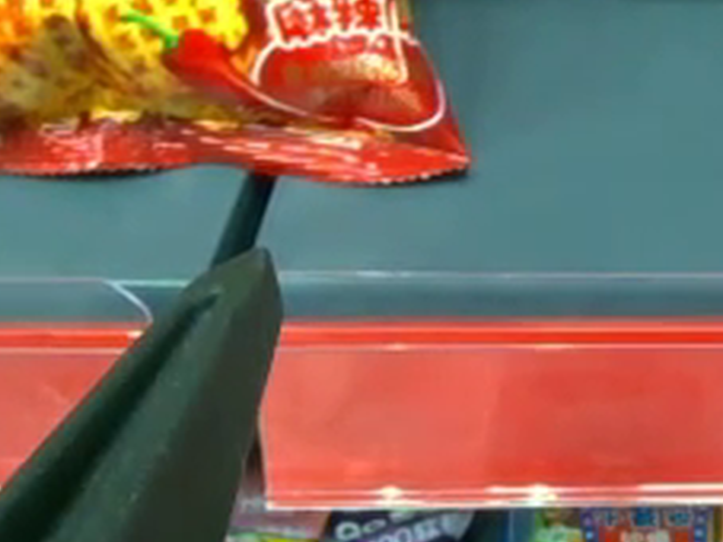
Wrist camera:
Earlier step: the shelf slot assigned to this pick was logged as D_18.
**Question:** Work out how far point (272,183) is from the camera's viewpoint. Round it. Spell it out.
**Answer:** Ten inches.

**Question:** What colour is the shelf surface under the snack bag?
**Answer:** Grey-blue.

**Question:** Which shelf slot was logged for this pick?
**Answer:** D_18

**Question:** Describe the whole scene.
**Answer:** A dark gripper finger reaches in from the lower left towards a shiny red and yellow snack bag lying on a grey-blue shelf. A red strip with a clear cover runs along the shelf's front edge. Below it, the tops of some colourful packages are partly visible.

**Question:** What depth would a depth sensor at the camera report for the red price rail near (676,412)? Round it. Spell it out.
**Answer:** Eight inches.

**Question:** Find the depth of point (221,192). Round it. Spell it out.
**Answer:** Nine inches.

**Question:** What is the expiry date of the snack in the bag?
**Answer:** Can't tell from this photo.

